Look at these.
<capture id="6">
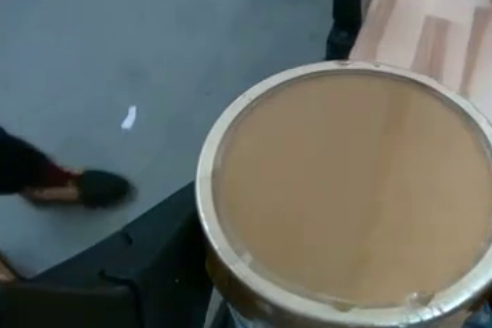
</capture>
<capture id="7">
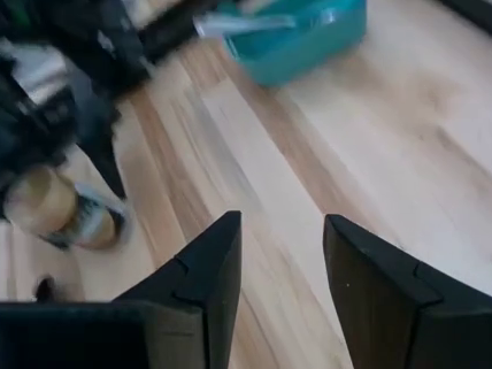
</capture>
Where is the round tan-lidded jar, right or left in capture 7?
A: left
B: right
A

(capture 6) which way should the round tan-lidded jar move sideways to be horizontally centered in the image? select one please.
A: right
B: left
B

